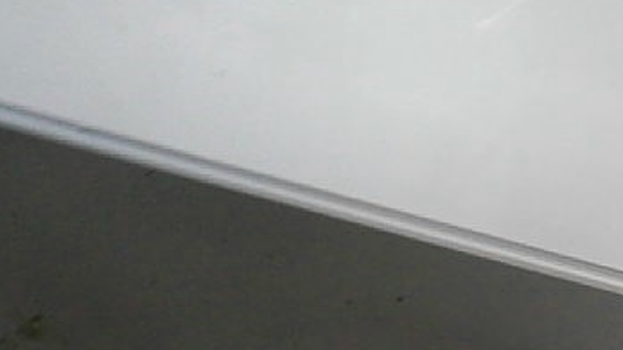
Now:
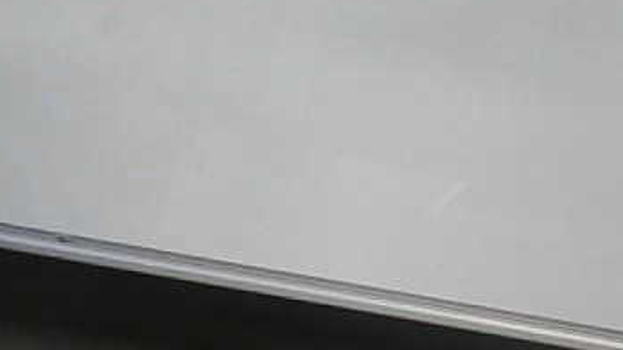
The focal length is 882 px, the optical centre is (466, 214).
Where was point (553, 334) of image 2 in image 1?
[585, 276]
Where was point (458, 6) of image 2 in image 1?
out of view
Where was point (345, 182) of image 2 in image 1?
[372, 111]
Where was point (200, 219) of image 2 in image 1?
[218, 130]
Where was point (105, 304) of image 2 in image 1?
hidden
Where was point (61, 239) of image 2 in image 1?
[76, 133]
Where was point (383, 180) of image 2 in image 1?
[413, 113]
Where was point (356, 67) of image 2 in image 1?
out of view
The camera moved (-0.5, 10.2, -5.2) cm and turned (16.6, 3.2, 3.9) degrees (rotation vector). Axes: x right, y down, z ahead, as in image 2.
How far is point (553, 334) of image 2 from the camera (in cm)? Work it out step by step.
Match in image 1: (585, 276)
Lens distortion: small
With the camera's turn undone = (585, 276) rotated by (-16.6, -3.2, -3.9) degrees = (554, 537)
Disparity in y = 537 − 334 = 203 px
Pixels from centre = 537 − 214 = 323 px
Depth = (focal length × move down − pixels from centre × move ahead) / disparity = (882 × 10.2 − 323 × (-5.2)) / 203 = (8996.4 − (-1679.6)) / 203 = 10676 / 203 = 52.6 cm
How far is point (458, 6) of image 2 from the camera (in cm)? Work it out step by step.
Match in image 1: out of view, so can't triangulate
Depth ≈ 45.0 cm
